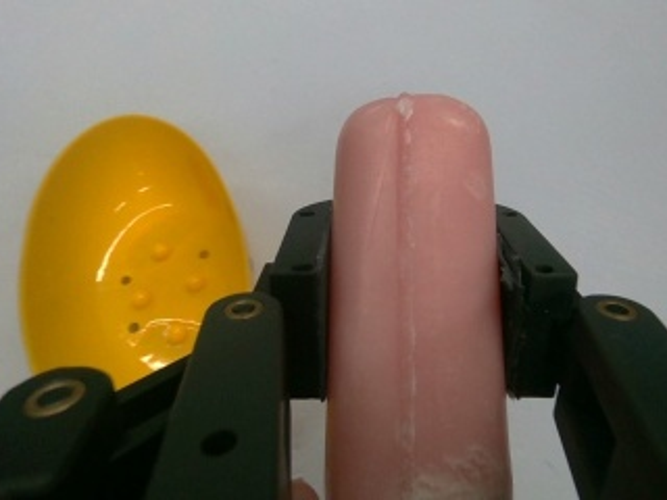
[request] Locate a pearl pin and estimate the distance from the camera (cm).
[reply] I don't see the pearl pin anywhere in the frame.
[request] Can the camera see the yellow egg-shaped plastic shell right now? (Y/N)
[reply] Y
